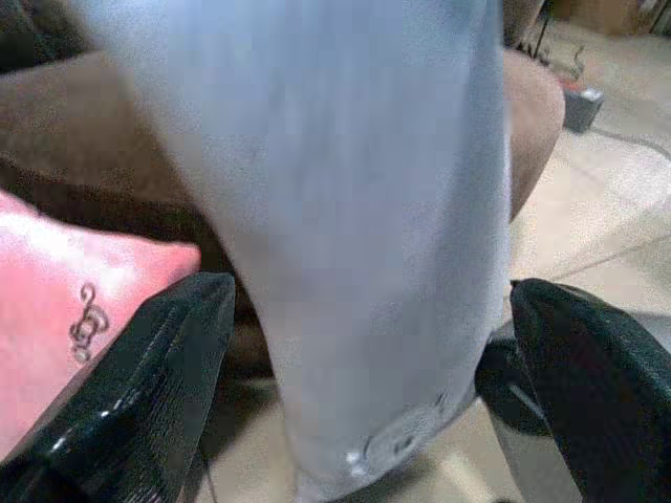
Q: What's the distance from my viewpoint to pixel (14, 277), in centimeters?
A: ~30.8 centimeters
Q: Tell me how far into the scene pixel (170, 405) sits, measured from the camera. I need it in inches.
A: ~2.7 inches
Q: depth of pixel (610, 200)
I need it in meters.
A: ~1.007 meters
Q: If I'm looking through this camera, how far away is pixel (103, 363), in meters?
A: ~0.063 meters
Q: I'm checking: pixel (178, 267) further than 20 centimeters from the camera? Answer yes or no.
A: yes
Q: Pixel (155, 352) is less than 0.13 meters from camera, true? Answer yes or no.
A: yes
